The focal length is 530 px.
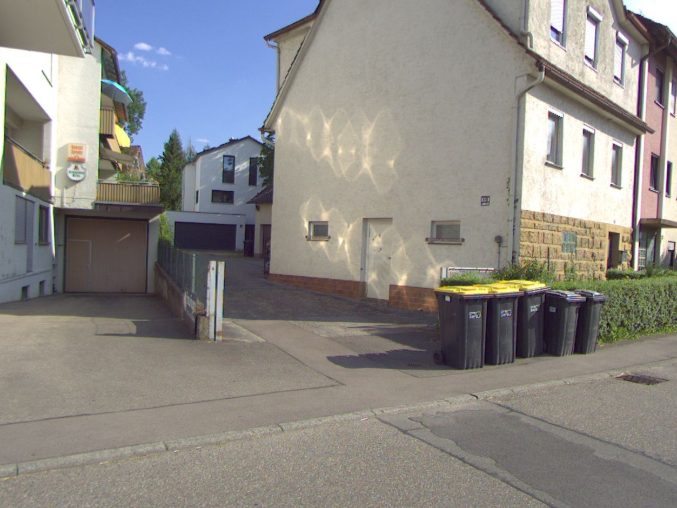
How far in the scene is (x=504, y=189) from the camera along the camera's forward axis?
1131 cm

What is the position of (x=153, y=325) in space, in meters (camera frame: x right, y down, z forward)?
(-3.12, 1.16, 8.82)

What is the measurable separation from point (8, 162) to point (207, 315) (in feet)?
31.2

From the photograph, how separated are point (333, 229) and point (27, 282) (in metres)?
10.1

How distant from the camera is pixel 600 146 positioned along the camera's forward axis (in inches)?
577

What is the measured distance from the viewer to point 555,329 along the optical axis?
8105mm

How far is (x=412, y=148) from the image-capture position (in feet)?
42.8

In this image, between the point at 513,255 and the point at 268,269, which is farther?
the point at 268,269

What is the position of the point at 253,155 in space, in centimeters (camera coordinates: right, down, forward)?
(-669, -741, 4174)

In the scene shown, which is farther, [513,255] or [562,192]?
[562,192]

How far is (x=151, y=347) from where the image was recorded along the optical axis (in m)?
7.30

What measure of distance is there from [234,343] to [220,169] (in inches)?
1572

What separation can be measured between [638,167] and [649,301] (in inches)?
329

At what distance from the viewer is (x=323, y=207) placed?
1510 cm

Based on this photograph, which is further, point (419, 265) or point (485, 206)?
point (419, 265)

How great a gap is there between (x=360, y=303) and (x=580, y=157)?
22.4 feet

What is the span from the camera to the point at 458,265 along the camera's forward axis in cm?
1071

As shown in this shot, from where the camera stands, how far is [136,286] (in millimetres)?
22462

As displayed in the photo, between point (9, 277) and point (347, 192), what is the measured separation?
31.4ft

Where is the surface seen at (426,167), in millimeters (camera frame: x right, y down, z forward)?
(2072, -1958, 12727)

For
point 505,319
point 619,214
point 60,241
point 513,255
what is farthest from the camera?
point 60,241

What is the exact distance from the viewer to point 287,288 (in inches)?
594

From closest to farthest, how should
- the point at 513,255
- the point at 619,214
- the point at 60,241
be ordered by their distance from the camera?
the point at 513,255
the point at 619,214
the point at 60,241
